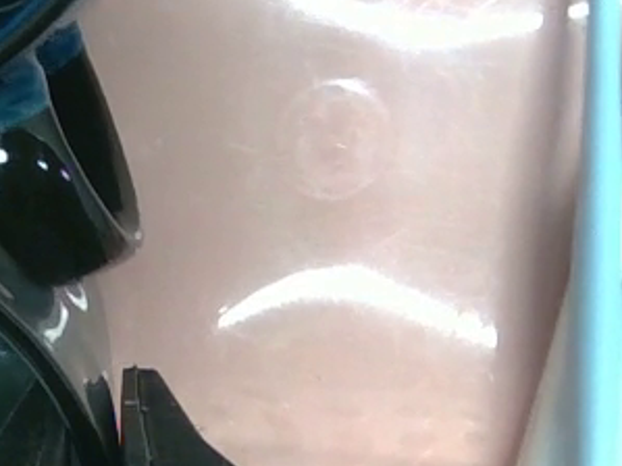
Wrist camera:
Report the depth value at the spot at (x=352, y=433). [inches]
8.5 inches.
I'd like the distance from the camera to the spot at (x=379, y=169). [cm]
20.2 centimeters.
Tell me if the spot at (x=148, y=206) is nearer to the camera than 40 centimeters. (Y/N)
Y.
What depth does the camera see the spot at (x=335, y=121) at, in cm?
19.7 centimeters.
